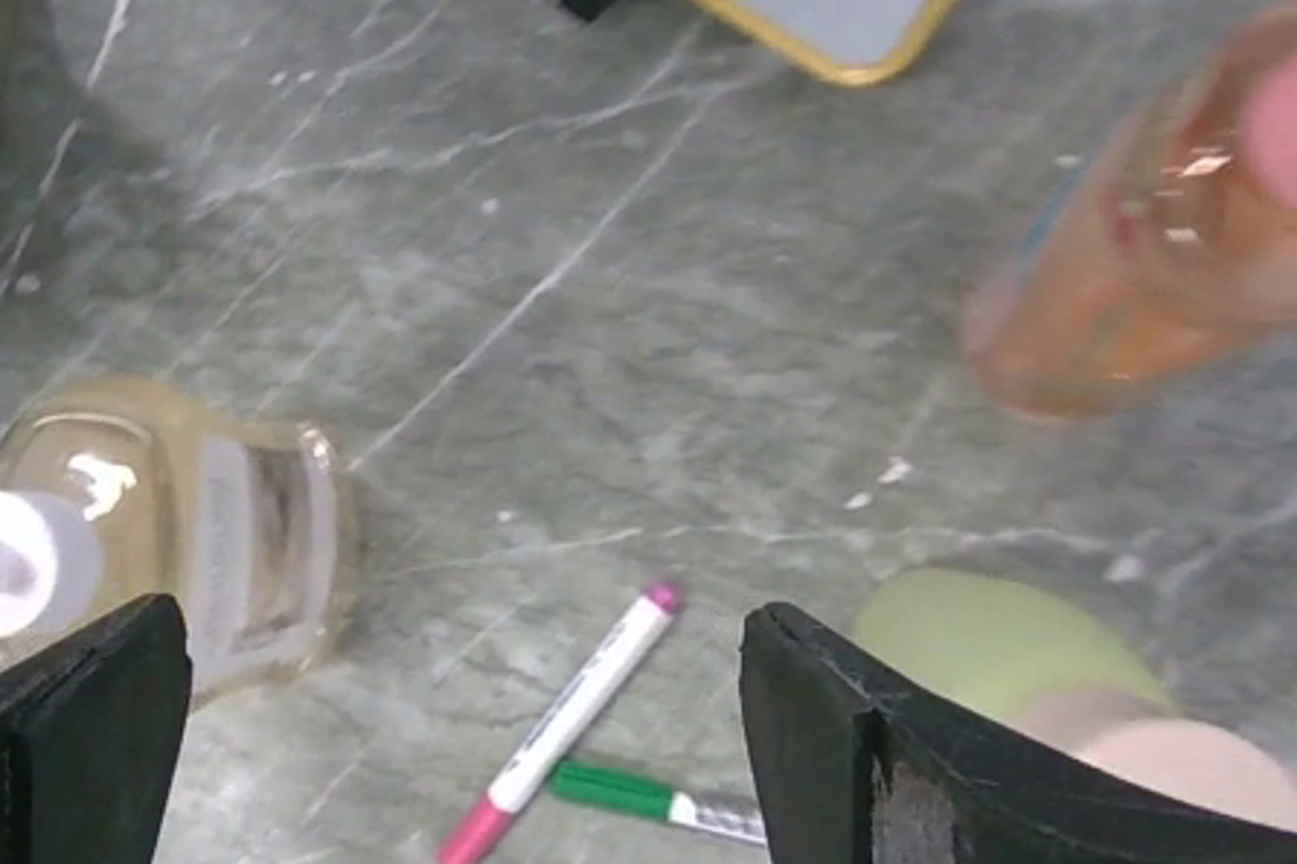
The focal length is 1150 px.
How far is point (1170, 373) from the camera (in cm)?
25.8
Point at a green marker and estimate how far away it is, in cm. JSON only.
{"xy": [617, 792], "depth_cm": 37.8}
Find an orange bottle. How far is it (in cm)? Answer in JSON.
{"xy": [1246, 210], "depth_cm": 20.6}
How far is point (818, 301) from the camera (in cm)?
38.3
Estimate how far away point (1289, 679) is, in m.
0.356
